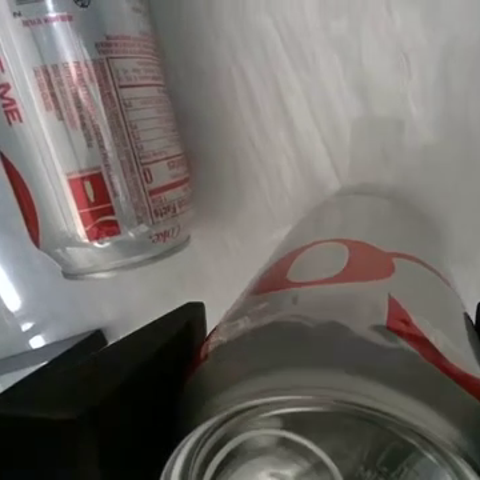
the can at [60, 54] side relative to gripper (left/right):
left
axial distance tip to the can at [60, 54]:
42 mm
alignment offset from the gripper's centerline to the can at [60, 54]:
80 mm left; 65 mm up
